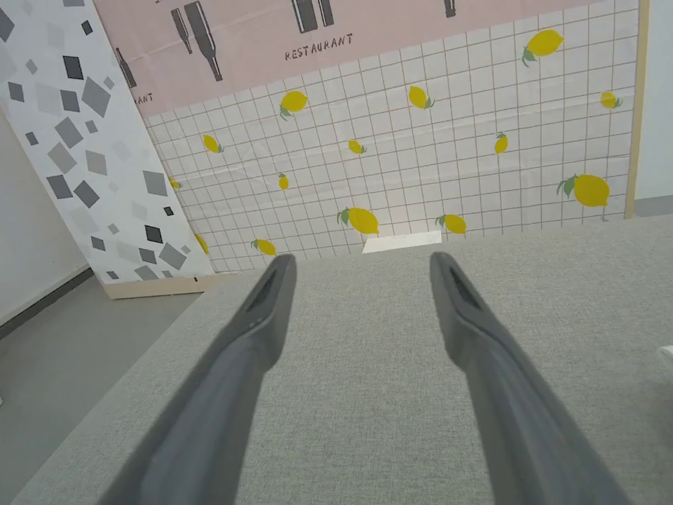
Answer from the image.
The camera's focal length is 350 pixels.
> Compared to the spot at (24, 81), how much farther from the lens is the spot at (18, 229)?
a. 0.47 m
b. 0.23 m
a.
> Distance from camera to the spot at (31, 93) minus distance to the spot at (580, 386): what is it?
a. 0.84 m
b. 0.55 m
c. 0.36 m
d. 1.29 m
a.
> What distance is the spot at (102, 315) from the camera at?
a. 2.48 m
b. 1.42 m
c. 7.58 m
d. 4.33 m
b.
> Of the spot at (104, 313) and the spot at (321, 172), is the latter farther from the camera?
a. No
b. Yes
a.
